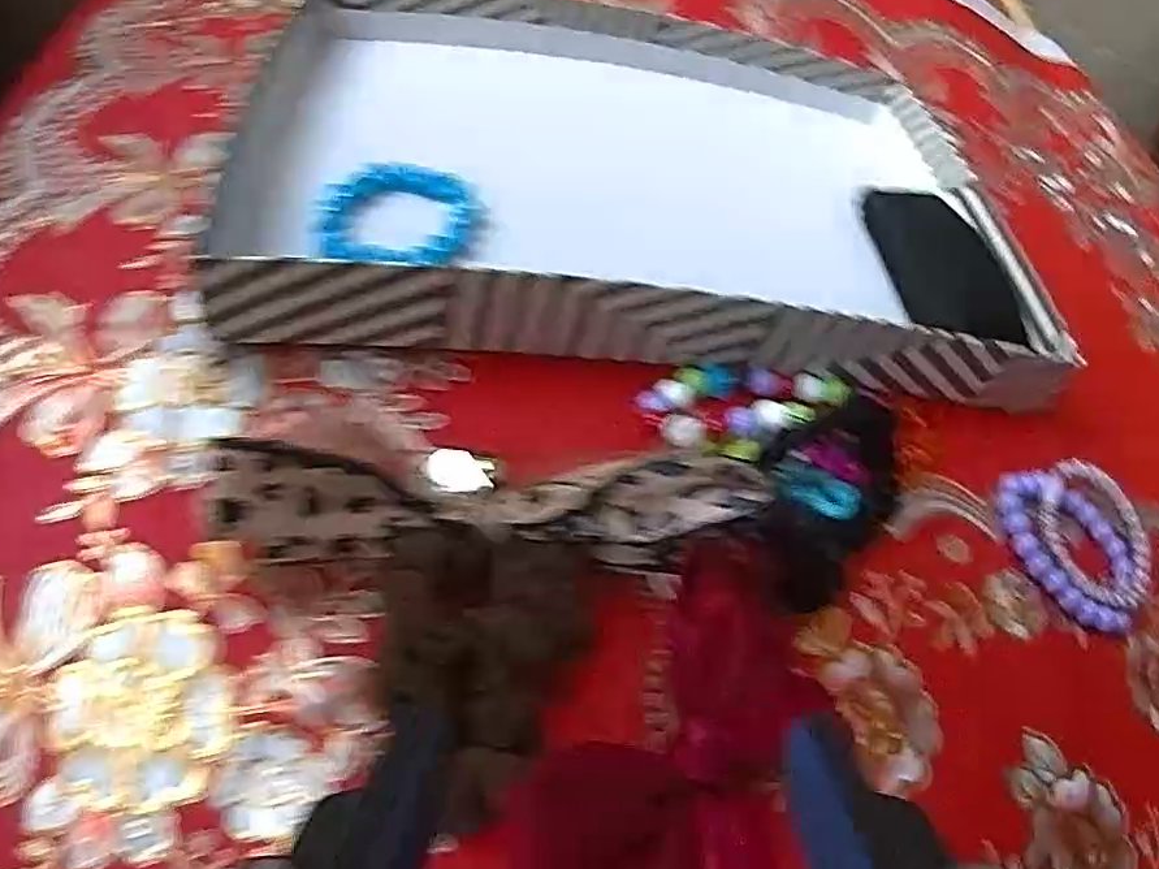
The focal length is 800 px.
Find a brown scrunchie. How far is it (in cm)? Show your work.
Pixel: (483, 618)
Endpoints: (474, 830), (488, 536)
Size in the image = sqrt((488 - 474)**2 + (830 - 536)**2) = 294 px
Real size ~ 7.2 cm
Distance from the camera = focal length * real size / size in the image = 800 * 7.2 / 294 = 19.6 cm
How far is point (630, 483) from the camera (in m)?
0.198
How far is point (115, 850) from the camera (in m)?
0.154
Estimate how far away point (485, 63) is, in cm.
34.5
